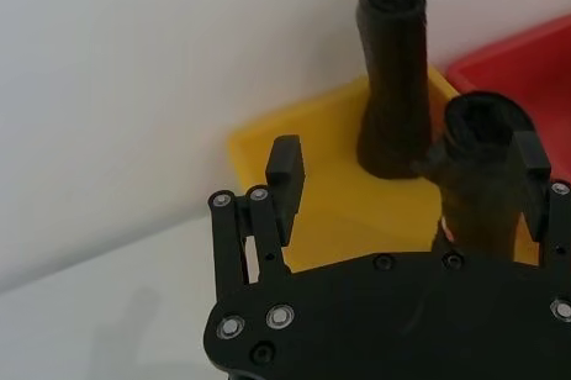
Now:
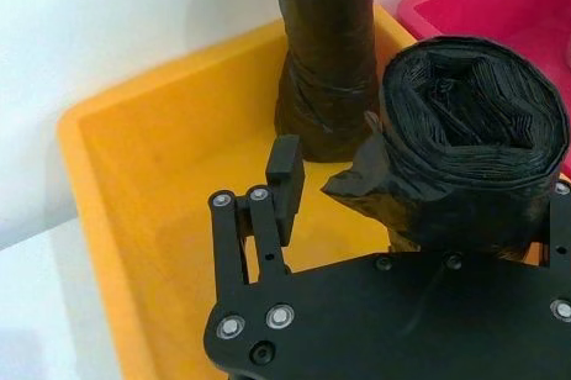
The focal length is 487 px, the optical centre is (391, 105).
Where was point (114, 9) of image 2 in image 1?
[264, 70]
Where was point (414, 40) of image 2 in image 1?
[458, 93]
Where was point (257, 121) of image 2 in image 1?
[344, 148]
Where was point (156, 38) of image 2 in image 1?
[285, 89]
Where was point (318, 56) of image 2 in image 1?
[390, 102]
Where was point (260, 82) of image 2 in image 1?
[349, 120]
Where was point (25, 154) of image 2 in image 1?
[199, 162]
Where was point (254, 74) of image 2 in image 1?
[345, 114]
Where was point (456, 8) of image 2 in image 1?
[491, 70]
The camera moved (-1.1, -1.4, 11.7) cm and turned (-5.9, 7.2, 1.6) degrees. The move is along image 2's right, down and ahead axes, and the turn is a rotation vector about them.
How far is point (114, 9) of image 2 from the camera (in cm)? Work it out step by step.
Match in image 1: (264, 70)
Lens distortion: small
Corrected for the turn = (264, 70) rotated by (5.9, -7.2, -1.6) degrees = (192, 21)
Shift in x = 192 − 114 = 78 px
Pixels from centre = 192 − 391 = -199 px
Depth = (focal length × move right − pixels from centre × move ahead) / shift = (487 × (-1.1) − (-199) × 11.7) / 78 = (-535.7 − (-2328.3)) / 78 = 1792.6 / 78 = 23.0 cm
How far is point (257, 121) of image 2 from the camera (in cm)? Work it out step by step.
Match in image 1: (344, 148)
Lens distortion: small
Corrected for the turn = (344, 148) rotated by (5.9, -7.2, -1.6) degrees = (282, 100)
Shift in x = 282 − 257 = 25 px
Pixels from centre = 282 − 391 = -109 px
Depth = (focal length × move right − pixels from centre × move ahead) / shift = (487 × (-1.1) − (-109) × 11.7) / 25 = (-535.7 − (-1275.3)) / 25 = 739.6 / 25 = 29.6 cm
